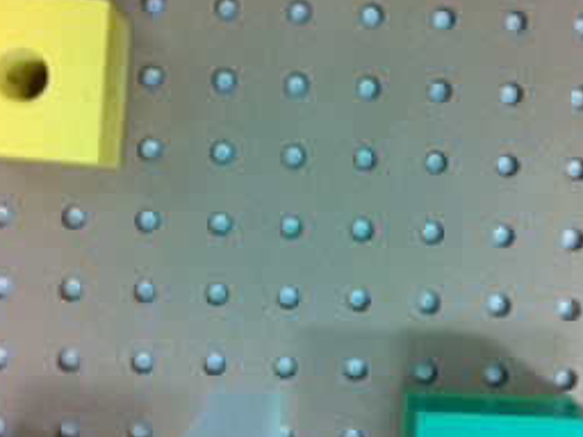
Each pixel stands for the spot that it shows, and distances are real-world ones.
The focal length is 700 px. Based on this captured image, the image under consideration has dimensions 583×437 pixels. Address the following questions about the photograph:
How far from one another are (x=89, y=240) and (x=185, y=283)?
3.7 centimetres

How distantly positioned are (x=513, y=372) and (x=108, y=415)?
0.145 m

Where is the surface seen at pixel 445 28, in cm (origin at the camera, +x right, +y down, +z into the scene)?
(5.5, -6.7, 24.8)

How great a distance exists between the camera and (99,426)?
0.251 meters

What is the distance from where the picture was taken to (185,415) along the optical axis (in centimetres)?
25.0

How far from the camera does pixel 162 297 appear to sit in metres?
0.249

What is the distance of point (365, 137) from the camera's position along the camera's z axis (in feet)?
0.811

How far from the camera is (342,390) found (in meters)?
0.250

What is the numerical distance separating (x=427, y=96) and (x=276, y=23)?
59 millimetres

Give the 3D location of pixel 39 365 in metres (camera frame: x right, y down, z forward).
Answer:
(-0.088, 0.052, 0.250)

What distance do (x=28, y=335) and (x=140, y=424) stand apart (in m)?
0.050

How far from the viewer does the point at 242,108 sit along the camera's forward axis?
0.247 meters

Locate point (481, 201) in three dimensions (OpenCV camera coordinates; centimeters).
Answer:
(6.8, -0.6, 24.7)

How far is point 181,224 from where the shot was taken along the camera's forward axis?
0.815 feet

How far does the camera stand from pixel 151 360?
251mm

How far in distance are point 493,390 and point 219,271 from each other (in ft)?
0.351

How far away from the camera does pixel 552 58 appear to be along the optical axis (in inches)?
9.69

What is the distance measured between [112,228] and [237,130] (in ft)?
0.183
